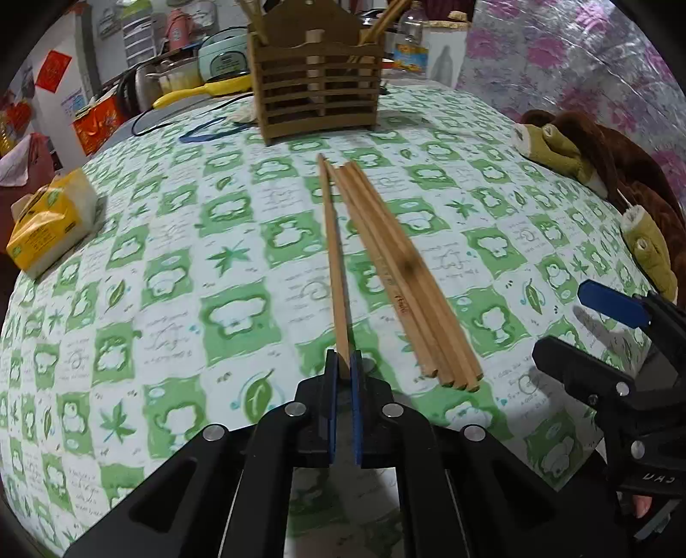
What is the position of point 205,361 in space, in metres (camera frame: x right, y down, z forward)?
(-0.074, 0.036, 0.123)

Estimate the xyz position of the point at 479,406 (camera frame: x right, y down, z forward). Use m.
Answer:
(0.070, 0.059, 0.114)

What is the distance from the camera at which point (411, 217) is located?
0.625 ft

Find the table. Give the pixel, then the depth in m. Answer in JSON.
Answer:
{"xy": [128, 300], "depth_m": 0.139}

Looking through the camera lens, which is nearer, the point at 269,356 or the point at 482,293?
the point at 269,356

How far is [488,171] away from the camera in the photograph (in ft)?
0.800

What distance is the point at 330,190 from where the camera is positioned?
0.203 m

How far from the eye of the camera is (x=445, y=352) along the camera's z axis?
0.424 ft

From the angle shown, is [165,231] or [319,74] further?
[319,74]

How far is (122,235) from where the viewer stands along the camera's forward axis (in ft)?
0.570

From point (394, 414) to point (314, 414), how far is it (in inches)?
1.02

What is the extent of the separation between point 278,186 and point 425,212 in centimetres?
12.3

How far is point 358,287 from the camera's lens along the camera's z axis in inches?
6.01

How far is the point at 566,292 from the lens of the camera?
156 mm

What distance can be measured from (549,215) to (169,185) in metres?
0.401

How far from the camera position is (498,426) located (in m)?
0.107

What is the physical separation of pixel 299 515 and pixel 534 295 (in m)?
0.196

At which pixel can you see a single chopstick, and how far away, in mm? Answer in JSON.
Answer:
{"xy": [333, 262], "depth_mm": 161}

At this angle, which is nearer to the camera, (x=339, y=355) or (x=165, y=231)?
(x=339, y=355)
